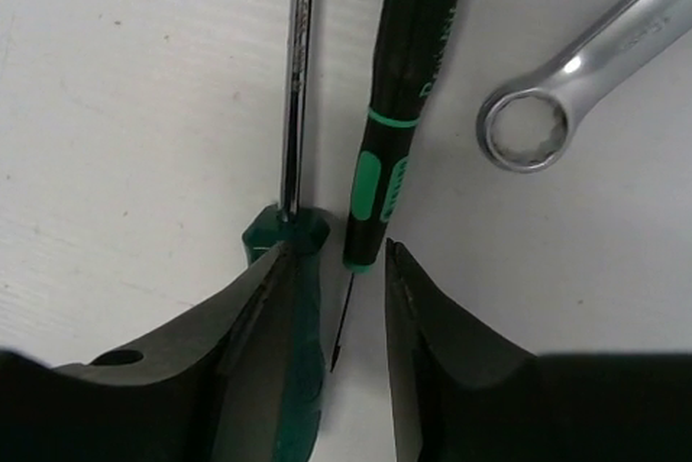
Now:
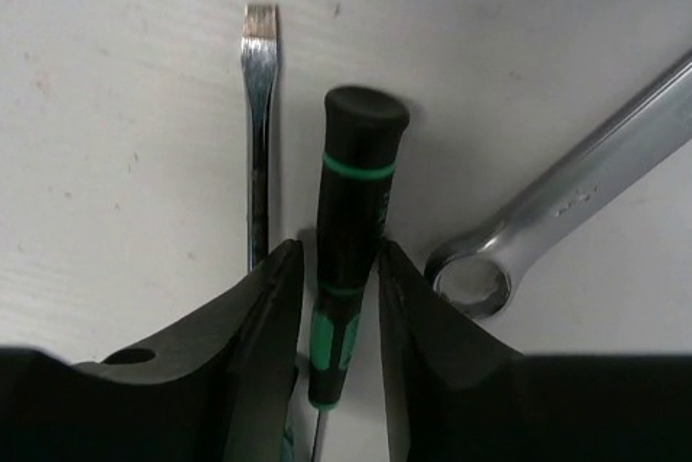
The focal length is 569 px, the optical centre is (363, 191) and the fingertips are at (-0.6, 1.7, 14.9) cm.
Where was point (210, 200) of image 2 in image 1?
[257, 27]
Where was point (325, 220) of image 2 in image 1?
[385, 34]
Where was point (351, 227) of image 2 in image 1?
[412, 44]
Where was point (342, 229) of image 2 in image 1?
[403, 46]
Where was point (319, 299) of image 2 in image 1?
[366, 135]
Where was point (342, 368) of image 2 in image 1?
[383, 221]
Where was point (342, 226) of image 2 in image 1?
[403, 42]
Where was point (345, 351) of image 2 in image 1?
[388, 200]
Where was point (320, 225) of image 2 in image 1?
[380, 40]
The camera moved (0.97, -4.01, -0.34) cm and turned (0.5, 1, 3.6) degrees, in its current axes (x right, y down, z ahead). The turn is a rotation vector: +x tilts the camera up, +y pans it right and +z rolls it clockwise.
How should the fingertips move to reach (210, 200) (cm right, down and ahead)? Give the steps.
Match in image 1: (257, 27)
Lens distortion: small
Without the rotation = (257, 27) rotated by (-0.5, -1, -3.6) degrees = (237, 39)
Disparity in y = 39 - 200 = -161 px
Pixels from centre = 39 - 191 = -152 px
Depth = (focal length * move down - pixels from centre * move ahead) / disparity = (569 * (-4.01) - (-152) * (-0.34)) / (-161) = (-2281.69 - 51.68) / (-161) = -2333.37 / (-161) = 14.5 cm
Right of the camera = (x - centre x) * depth / focal length = (210 - 363) * 14.5 / 569 = -3.9 cm
Down from the camera = (y - centre y) * depth / focal length = (200 - 191) * 14.5 / 569 = 0.2 cm
Offset = (right, down, depth) - fingertips = (-3.9, 0.2, 14.5) - (-0.6, 1.7, 14.9) = (-3.3, -1.5, -0.4) cm
Between the fingers? maybe
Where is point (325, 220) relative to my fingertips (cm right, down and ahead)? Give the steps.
Match in image 1: (385, 34)
Lens distortion: small
Without the rotation = (385, 34) rotated by (-0.5, -1, -3.6) degrees = (365, 39)
Disparity in y = 39 - 220 = -181 px
Pixels from centre = 39 - 191 = -152 px
Depth = (focal length * move down - pixels from centre * move ahead) / disparity = (569 * (-4.01) - (-152) * (-0.34)) / (-181) = (-2281.69 - 51.68) / (-181) = -2333.37 / (-181) = 12.9 cm
Right of the camera = (x - centre x) * depth / focal length = (325 - 363) * 12.9 / 569 = -0.9 cm
Down from the camera = (y - centre y) * depth / focal length = (220 - 191) * 12.9 / 569 = 0.7 cm
Offset = (right, down, depth) - fingertips = (-0.9, 0.7, 12.9) - (-0.6, 1.7, 14.9) = (-0.3, -1.0, -2.0) cm
Between the fingers? no
